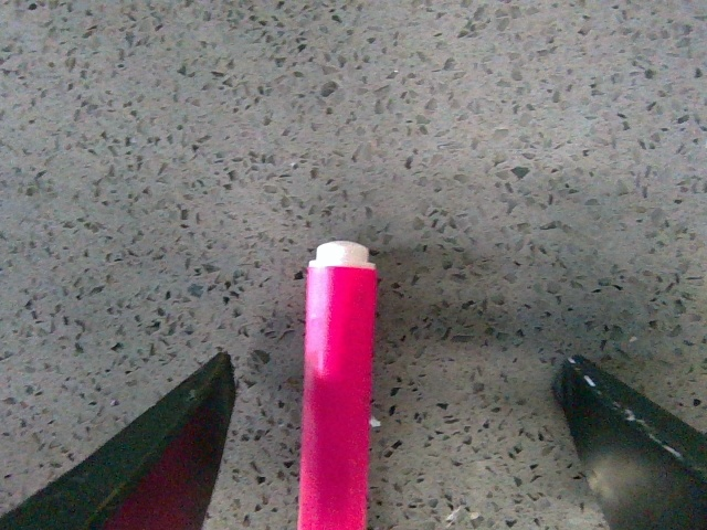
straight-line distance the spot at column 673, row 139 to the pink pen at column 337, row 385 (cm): 10
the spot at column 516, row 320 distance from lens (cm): 10
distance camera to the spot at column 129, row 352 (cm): 11
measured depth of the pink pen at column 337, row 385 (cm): 9
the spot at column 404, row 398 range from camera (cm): 10
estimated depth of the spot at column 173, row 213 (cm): 11
